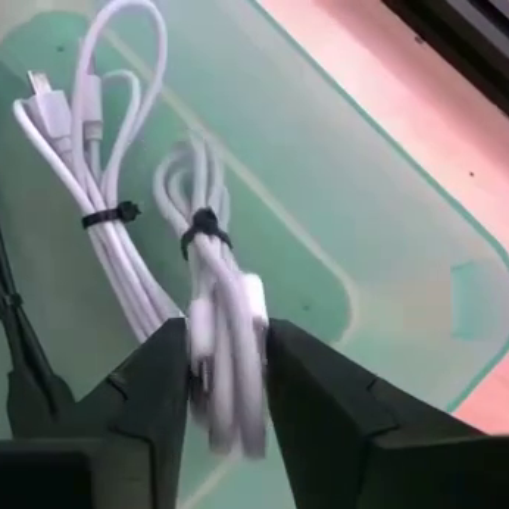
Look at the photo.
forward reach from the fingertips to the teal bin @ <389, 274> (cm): 7
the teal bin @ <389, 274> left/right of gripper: right
